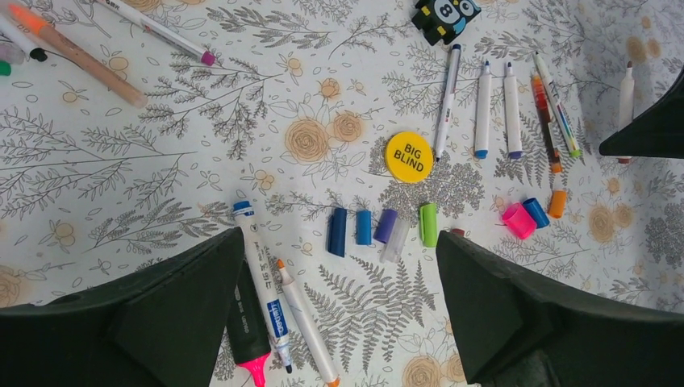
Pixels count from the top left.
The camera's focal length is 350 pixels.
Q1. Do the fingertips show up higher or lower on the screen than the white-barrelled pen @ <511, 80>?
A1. Lower

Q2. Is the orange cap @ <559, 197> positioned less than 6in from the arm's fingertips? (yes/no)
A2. No

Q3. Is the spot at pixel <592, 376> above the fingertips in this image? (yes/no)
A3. No

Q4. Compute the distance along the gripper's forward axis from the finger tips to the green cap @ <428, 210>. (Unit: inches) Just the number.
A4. 4.7

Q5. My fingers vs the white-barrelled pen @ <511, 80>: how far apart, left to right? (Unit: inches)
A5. 7.4 to the right

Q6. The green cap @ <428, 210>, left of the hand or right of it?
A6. right

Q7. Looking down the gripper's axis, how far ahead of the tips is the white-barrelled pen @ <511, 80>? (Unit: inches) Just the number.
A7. 10.4

